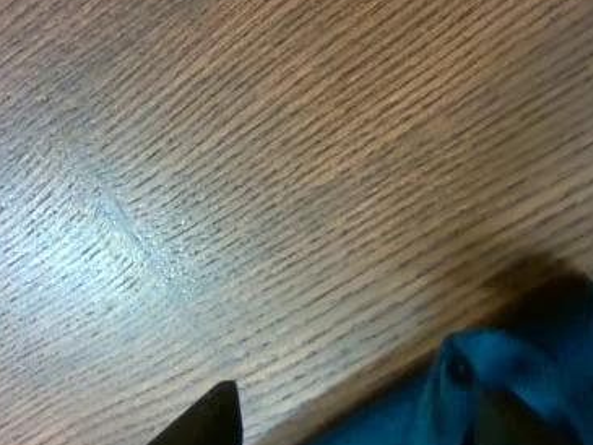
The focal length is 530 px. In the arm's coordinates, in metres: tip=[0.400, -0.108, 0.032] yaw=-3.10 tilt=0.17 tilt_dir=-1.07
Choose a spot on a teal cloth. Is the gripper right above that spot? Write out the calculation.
Teal cloth: pixel (567, 356)
Spot straight below the gripper: (383, 305)
Offset right in the picture ≈ 0.042 m
Offset up in the picture ≈ -0.002 m
Picture right, in the arm's axes = (cos(yaw), sin(yaw)) = (cos(-3.10), sin(-3.10)) = (-0.999, -0.042)
Picture up, in the arm's axes = (-sin(yaw), cos(yaw)) = (0.042, -0.999)
Move = offset right · picture right + offset up · picture up = 0.042 · (-0.999, -0.042) + (-0.002) · (0.042, -0.999) = (-0.042, 0.000) m
Target = tip + move = (0.400, -0.108) + (-0.042, 0.000) = (0.358, -0.108) m
Length of the move = √((-0.042)² + 0.000²) = 0.042 m
Lined up (within 0.02 m)? 0.042 ≥ 0.02, so no
